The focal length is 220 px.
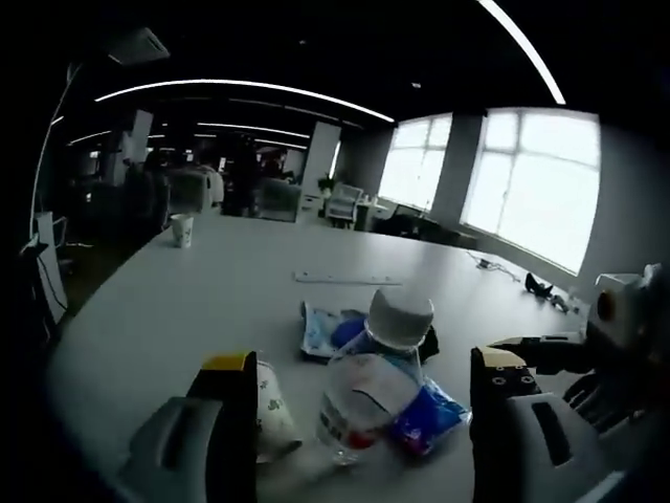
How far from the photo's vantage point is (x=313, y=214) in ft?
9.86

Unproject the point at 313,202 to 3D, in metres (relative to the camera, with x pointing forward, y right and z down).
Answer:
(2.916, -0.591, -0.749)

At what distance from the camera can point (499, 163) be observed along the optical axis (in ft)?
7.16

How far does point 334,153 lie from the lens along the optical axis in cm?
529.5

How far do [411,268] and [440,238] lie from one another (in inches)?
79.29

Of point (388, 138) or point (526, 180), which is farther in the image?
point (388, 138)

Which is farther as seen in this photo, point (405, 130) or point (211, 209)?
point (405, 130)

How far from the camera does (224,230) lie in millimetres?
684

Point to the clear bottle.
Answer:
(369, 383)

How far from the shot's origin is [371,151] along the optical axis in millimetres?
4917

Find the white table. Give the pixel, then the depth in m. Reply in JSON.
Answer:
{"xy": [209, 283], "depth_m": 0.361}

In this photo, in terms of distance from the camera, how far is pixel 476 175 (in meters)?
2.52

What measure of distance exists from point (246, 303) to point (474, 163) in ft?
10.13

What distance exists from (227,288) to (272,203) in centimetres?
186.9

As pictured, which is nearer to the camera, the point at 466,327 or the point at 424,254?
the point at 466,327

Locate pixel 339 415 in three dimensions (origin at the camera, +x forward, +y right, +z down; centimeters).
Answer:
(10.8, -1.0, 9.4)

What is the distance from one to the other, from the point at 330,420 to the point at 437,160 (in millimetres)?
3750

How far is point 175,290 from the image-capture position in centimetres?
30.0

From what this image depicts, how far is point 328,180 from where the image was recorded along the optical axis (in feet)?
11.56

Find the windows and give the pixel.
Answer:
(529, 183)
